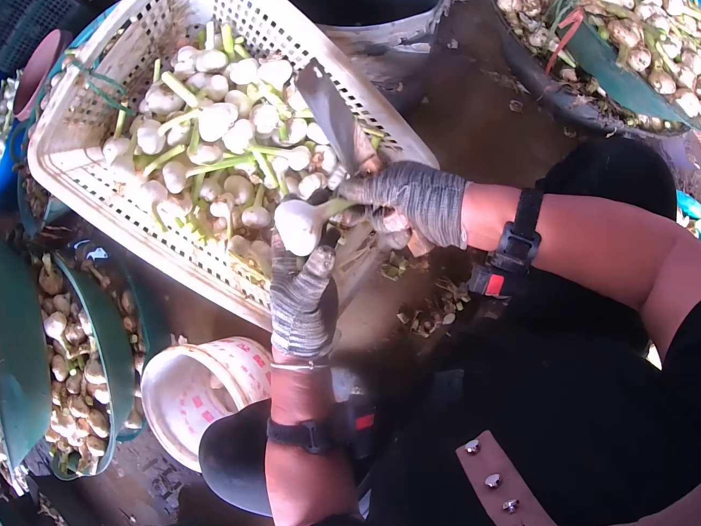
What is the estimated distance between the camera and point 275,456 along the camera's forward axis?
29.8cm

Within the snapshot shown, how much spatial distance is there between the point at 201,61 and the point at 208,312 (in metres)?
0.636

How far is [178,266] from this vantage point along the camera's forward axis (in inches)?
14.89

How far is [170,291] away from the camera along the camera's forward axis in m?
0.839

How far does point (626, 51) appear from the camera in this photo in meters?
0.277

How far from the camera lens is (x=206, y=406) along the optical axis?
73.4 centimetres

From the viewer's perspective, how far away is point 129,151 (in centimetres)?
40.9

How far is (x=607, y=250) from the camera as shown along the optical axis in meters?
0.226

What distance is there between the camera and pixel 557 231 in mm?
251

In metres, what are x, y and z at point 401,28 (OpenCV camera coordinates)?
(0.061, -0.326, 0.372)

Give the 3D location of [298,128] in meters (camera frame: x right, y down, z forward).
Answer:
(-0.090, -0.221, 0.511)

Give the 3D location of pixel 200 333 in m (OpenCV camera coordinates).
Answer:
(-0.408, 0.184, 0.816)

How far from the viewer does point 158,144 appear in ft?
1.389
